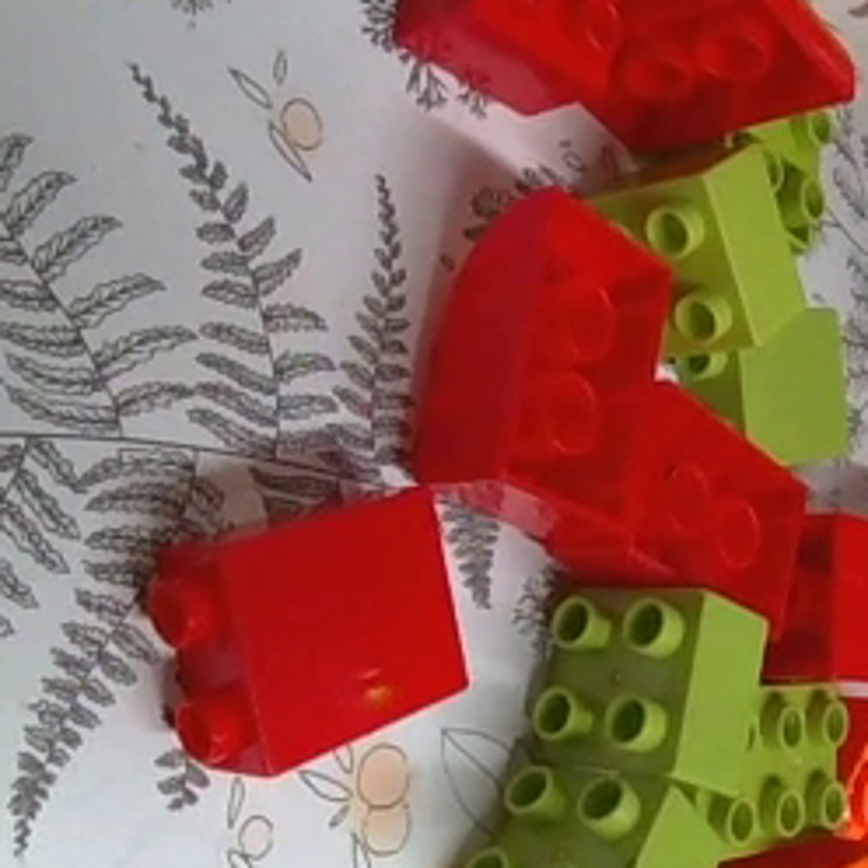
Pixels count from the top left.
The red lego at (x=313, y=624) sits 18.4 cm from the camera.
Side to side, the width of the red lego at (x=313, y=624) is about 4.0 cm.
